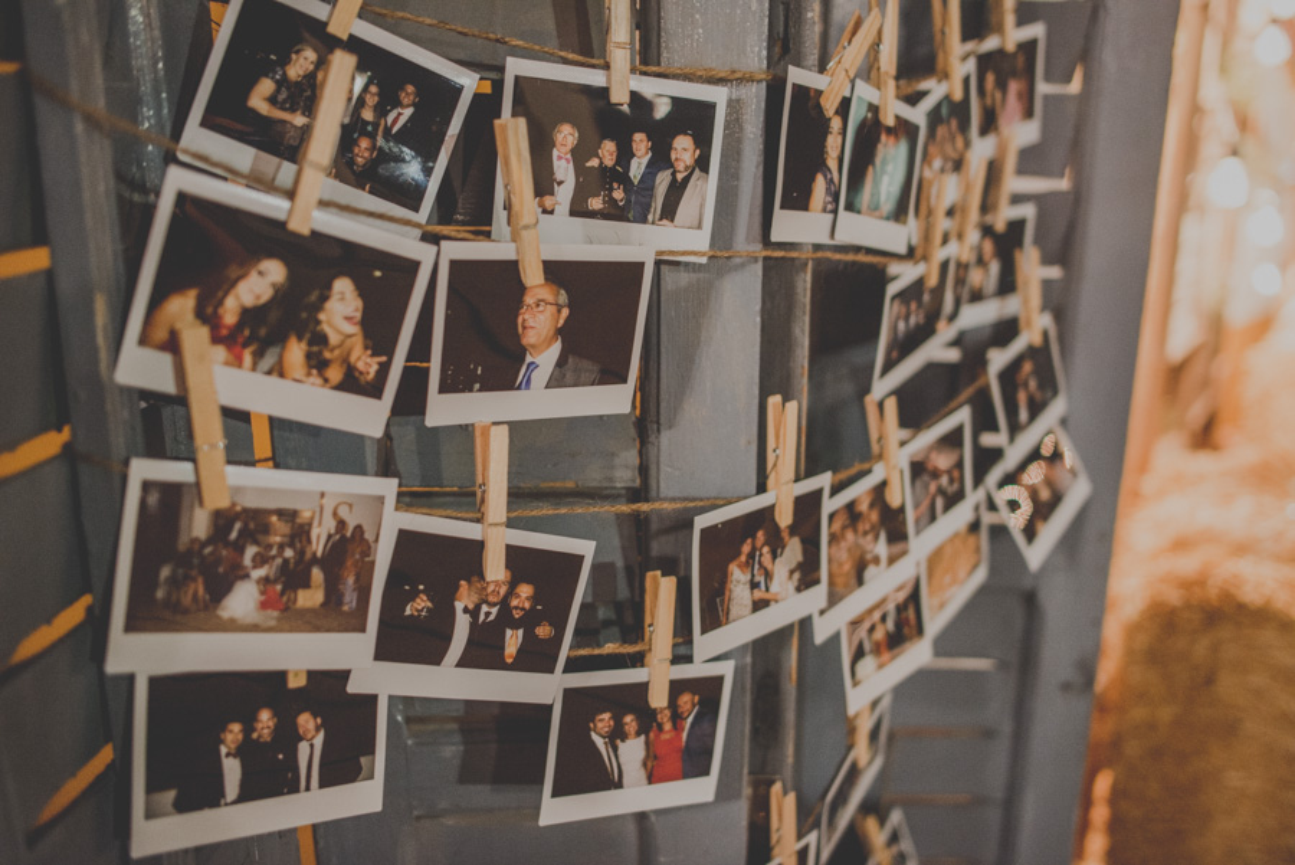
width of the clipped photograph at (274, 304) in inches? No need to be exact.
I'd put it at 4 in.
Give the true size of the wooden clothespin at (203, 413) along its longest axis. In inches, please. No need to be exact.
It's about 3 in long.
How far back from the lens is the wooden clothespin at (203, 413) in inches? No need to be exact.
Close to 12 in.
